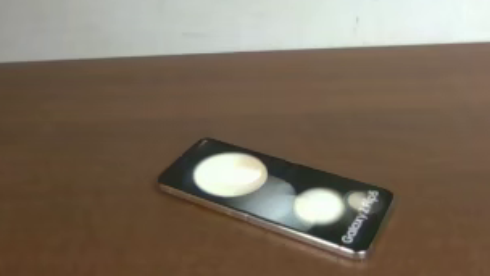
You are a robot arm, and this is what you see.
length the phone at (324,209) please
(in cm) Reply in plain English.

Approximately 16.7 cm.

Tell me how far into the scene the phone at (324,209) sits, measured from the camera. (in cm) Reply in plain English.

The phone at (324,209) sits about 36.4 cm away.

